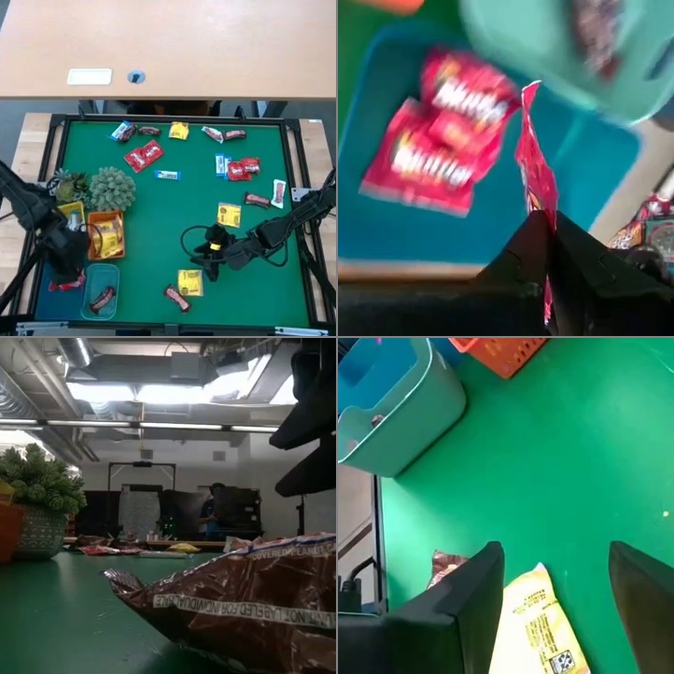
Compute the lateral displacement of the yellow packet at [531, 628] from the center of the fingertips. Give it in mm. Digits only. Use signs: + is left. Answer: 10
How far forward is the yellow packet at [531, 628], measured from the fingertips along where the gripper points? Give it in mm. Digits only. Answer: 47
Vertical misalignment, gripper frame, to the yellow packet at [531, 628]: how much and which way? Give it in mm. Digits only. Use signs: + is up. Answer: -76
